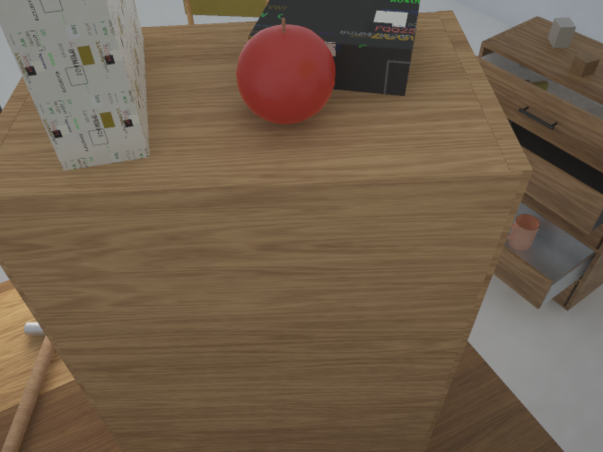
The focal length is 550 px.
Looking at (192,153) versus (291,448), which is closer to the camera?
(192,153)

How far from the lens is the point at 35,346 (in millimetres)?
1019

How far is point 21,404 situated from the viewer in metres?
0.914

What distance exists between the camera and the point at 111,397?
0.627 m

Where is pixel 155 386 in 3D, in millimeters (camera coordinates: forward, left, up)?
(611, 165, -182)

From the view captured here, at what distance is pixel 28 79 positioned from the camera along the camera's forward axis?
35.2cm

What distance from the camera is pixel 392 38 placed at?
0.448m

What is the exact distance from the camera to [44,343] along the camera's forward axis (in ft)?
3.269

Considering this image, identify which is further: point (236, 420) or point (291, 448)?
point (291, 448)

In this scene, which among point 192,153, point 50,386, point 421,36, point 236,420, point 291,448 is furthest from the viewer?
point 50,386

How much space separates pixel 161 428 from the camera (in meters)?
0.691

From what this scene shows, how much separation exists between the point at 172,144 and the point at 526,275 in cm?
176.6

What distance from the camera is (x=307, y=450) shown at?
75.6 centimetres

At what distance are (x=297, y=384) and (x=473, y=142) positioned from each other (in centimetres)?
33.7

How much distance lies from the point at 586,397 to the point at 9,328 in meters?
1.833

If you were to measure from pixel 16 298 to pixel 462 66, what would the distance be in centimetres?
98.9

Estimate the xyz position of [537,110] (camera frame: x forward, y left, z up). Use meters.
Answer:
(1.793, -0.755, 0.369)
